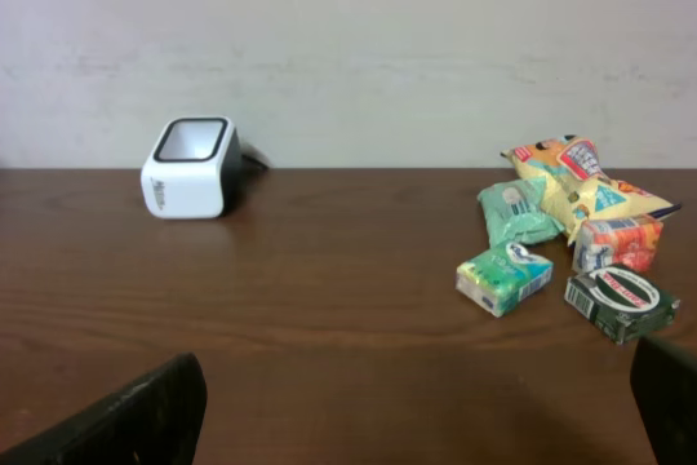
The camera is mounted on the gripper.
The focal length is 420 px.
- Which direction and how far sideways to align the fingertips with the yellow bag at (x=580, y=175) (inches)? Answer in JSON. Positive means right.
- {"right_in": 7.5}
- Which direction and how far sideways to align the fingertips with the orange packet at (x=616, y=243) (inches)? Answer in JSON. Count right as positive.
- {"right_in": 7.2}
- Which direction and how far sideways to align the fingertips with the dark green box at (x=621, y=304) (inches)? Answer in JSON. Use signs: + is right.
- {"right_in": 6.6}
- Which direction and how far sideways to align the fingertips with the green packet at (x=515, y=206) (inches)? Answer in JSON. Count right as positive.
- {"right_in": 4.4}
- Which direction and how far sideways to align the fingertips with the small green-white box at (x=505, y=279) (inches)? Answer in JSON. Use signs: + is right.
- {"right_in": 3.1}
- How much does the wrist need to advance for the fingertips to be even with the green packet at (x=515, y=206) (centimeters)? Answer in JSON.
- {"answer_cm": 34.4}
